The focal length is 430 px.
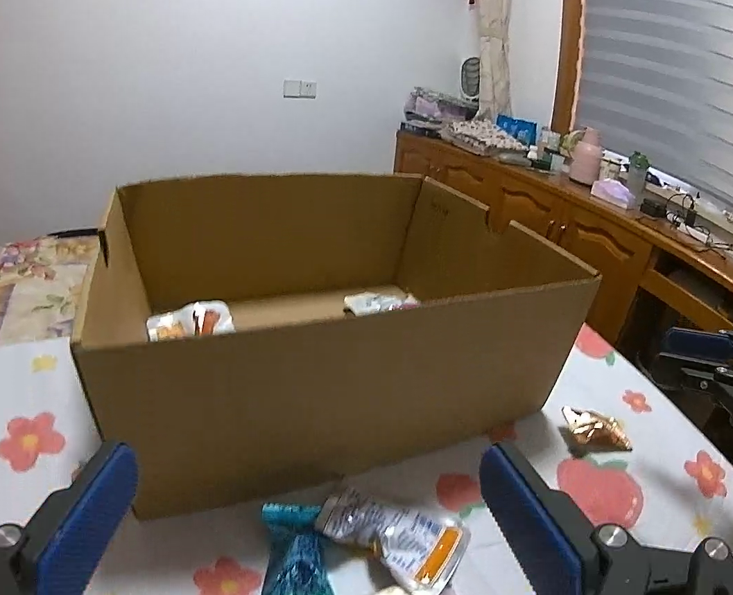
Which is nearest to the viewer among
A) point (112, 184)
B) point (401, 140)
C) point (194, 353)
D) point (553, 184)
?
point (194, 353)

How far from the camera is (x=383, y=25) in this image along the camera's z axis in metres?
1.933

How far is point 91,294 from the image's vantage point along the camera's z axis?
0.164 metres

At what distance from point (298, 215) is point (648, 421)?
15.17 inches

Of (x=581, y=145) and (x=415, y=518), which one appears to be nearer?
(x=415, y=518)

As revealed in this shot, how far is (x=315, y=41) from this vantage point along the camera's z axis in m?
1.837

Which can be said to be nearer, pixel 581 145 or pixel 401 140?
pixel 581 145

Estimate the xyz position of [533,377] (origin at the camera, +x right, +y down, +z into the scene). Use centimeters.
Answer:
(11.8, 5.4, 27.9)

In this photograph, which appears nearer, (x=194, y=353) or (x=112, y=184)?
(x=194, y=353)

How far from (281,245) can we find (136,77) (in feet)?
5.686

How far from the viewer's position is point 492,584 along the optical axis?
0.186 meters

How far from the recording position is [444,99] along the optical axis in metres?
2.029

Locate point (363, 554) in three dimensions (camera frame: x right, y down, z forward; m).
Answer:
(0.002, 0.136, 0.197)

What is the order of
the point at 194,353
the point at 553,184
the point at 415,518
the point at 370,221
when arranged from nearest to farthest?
the point at 194,353
the point at 415,518
the point at 370,221
the point at 553,184

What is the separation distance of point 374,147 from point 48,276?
6.004ft

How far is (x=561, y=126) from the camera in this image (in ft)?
5.872

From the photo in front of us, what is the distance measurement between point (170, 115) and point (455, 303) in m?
1.952

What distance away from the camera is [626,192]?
4.291ft

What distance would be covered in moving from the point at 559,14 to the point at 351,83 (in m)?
1.155

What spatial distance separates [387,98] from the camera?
2.166m

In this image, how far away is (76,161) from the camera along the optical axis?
1.552 metres

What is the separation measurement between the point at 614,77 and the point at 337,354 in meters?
2.049

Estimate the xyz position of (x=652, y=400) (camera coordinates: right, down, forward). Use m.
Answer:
(0.294, 0.096, 0.351)
